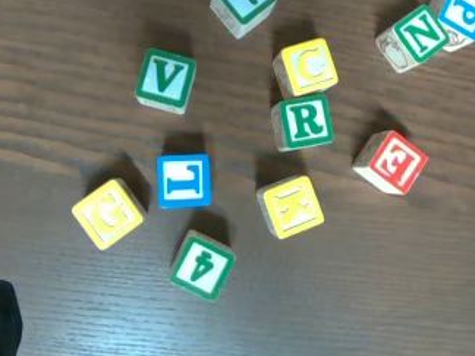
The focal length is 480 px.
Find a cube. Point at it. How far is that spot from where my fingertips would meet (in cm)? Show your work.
Where the fingertips would meet: pixel (242, 310), depth ≈ 9.5 cm
Cube: pixel (107, 211), depth ≈ 27.1 cm
Ahead = object depth − fingertip depth = 27.1 − 9.5 = 17.6 cm
Right of the fingertips ≈ -7.9 cm
Down from the fingertips ≈ 0.6 cm
Total distance = √(ahead² + right² + down²) = √(17.6² + (-7.9)² + 0.6²) = 19.3 cm
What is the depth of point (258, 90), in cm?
31.8
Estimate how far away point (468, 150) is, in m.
0.334
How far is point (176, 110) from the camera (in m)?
0.286
